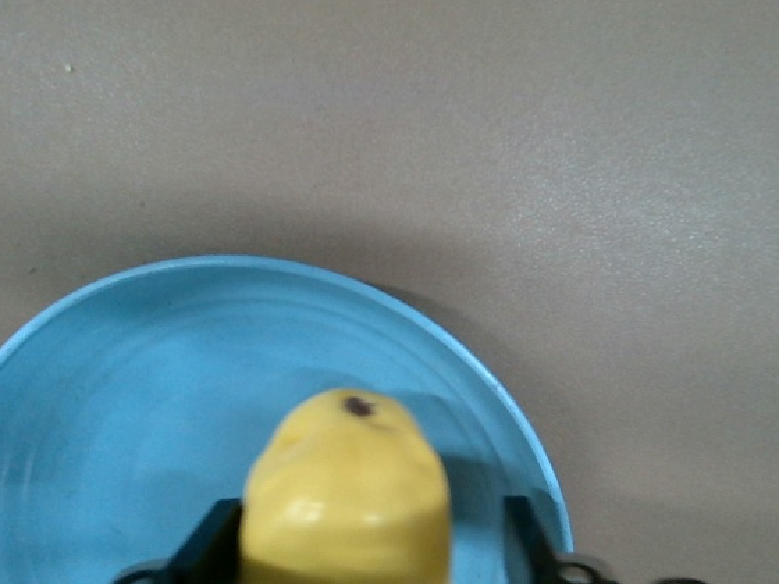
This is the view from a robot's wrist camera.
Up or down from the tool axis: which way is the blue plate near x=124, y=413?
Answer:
Up.
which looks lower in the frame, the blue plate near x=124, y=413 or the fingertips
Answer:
The fingertips.
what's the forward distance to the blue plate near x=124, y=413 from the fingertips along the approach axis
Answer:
~1.5 centimeters.
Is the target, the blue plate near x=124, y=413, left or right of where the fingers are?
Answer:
Left.
